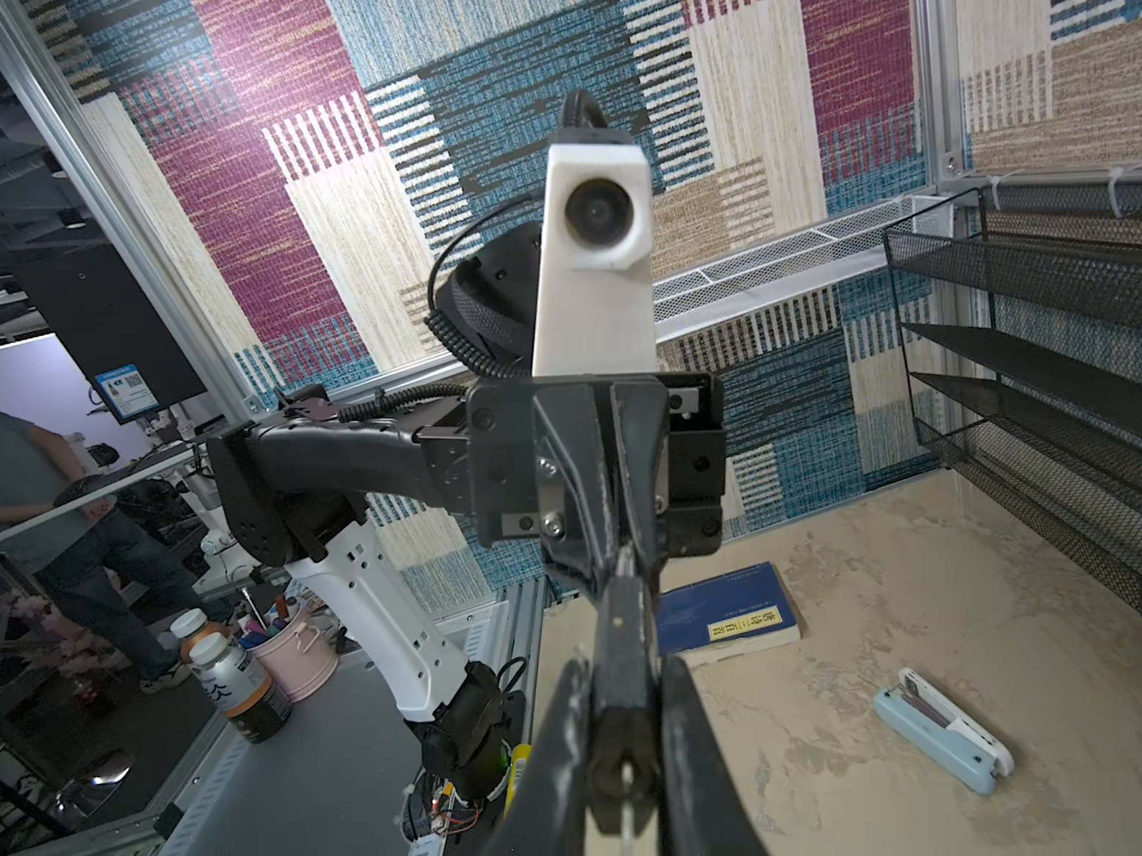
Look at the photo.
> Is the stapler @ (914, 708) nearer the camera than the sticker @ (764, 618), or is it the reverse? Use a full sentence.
In this photo, of the stapler @ (914, 708) and the sticker @ (764, 618), the one closer to the camera is the stapler.
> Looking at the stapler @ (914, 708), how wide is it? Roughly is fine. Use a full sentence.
The stapler @ (914, 708) measures 5 centimeters across.
